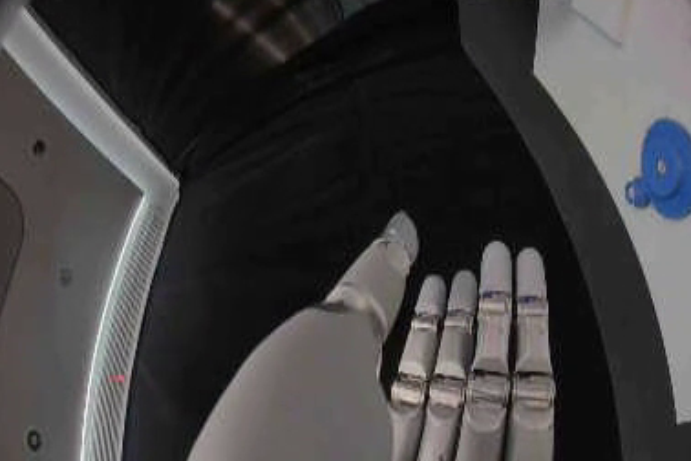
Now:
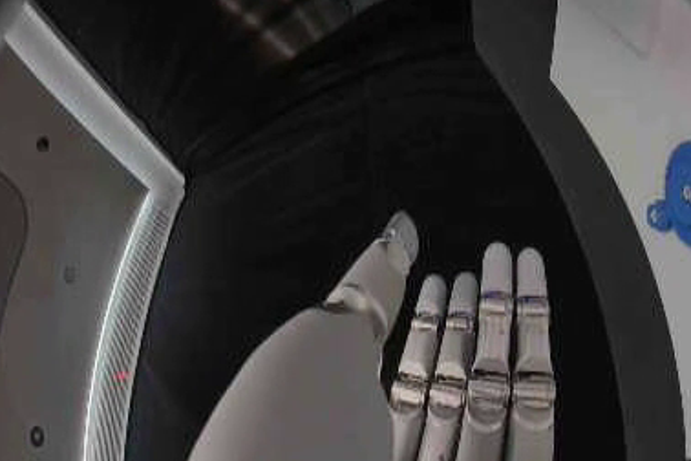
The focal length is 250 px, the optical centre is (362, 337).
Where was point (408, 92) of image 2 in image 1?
[401, 92]
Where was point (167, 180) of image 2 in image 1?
[162, 182]
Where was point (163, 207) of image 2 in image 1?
[158, 209]
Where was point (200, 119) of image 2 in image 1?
[195, 122]
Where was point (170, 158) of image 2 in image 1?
[165, 160]
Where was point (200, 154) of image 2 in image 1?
[195, 156]
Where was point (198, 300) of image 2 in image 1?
[195, 301]
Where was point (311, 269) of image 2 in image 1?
[307, 267]
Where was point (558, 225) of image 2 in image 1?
[548, 219]
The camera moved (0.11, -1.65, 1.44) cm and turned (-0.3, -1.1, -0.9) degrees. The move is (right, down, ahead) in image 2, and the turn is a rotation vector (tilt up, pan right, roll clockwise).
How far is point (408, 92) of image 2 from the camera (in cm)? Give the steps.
Match in image 1: (401, 92)
Lens distortion: too large to triangulate
Estimated depth ≈ 84.5 cm
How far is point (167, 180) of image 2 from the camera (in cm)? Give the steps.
Match in image 1: (162, 182)
Lens distortion: too large to triangulate
Estimated depth ≈ 123.8 cm
